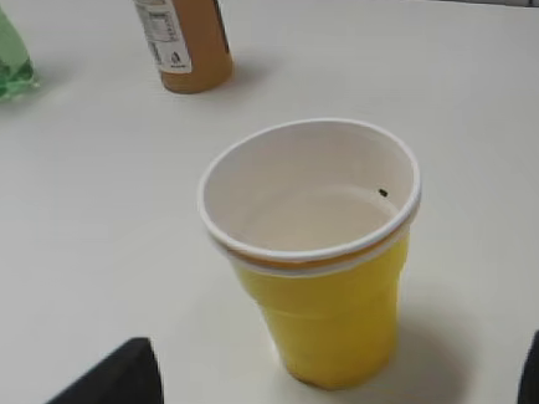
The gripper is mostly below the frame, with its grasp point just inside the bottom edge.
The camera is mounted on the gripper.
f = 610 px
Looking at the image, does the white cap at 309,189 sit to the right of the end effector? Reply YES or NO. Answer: NO
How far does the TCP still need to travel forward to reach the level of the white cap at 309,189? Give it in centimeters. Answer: 11.7
